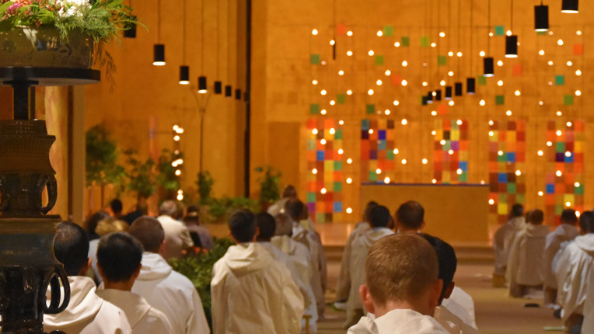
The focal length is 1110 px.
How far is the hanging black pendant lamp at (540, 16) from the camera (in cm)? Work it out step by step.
Endpoints: (542, 3), (542, 32)
Real size ≈ 33.8 cm
Size in the image = 32 − 3 = 29 px
Distance = focal length × real size / size in the image = 1110 × 33.8 / 29 = 1293.7 cm
